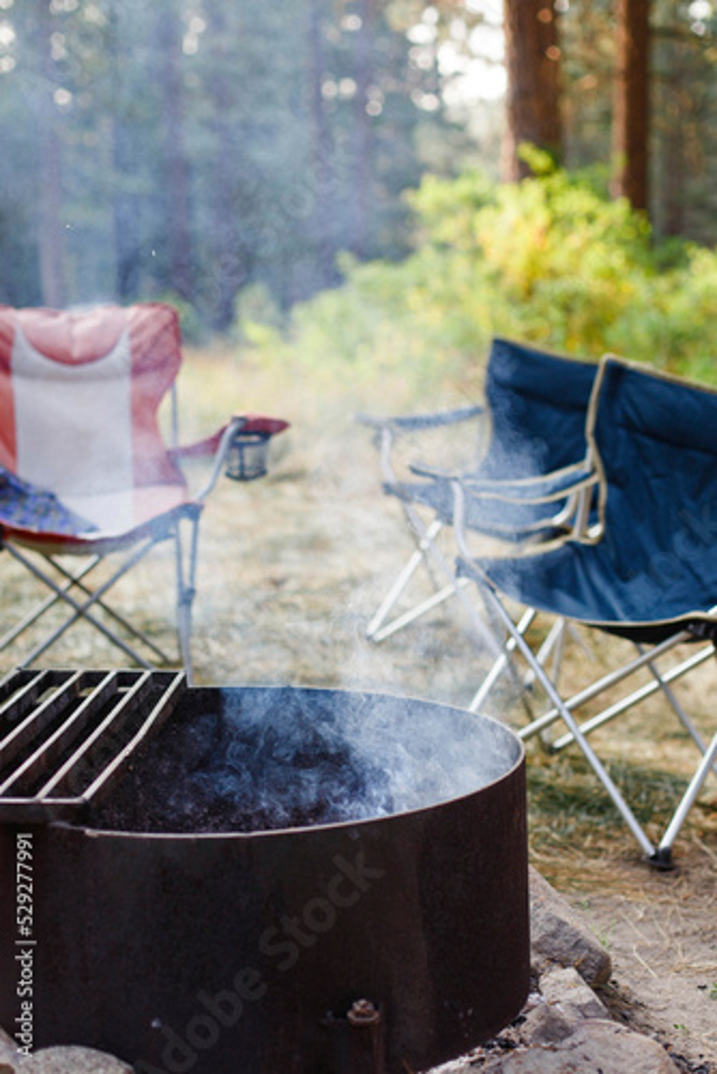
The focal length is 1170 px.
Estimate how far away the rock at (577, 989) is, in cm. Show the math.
Edges: (538, 982), (608, 1012)
Actual size ≈ 10.9 cm
Size in pixels = √((608 - 538)² + (1012 - 982)²) = 76 px
Depth = focal length · actual size / size in pixels = 1170 · 10.9 / 76 = 167.8 cm
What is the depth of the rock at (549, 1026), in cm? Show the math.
Edges: (519, 1025), (578, 1025)
Actual size ≈ 7.9 cm
Size in pixels = 578 - 519 = 59 px
Depth = focal length · actual size / size in pixels = 1170 · 7.9 / 59 = 156.7 cm
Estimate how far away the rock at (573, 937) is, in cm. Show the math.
Edges: (528, 879), (611, 974)
Actual size ≈ 19.2 cm
Size in pixels = √((611 - 528)² + (974 - 879)²) = 126 px
Depth = focal length · actual size / size in pixels = 1170 · 19.2 / 126 = 178.3 cm
